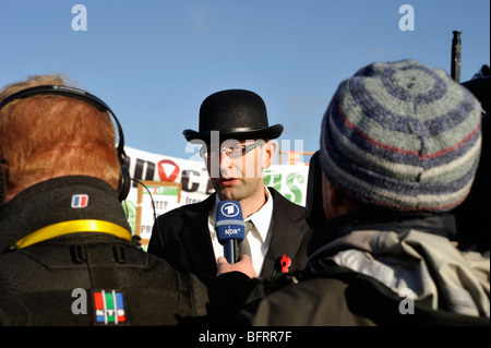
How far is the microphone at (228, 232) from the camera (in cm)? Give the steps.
Edges: (230, 200), (230, 263)
True size parallel to the image plane ~ 34.7 cm
Size in pixels = 263 - 200 = 63 px
Focal length ~ 520 px
Depth = focal length * true size / size in pixels = 520 * 34.7 / 63 = 286.4 cm
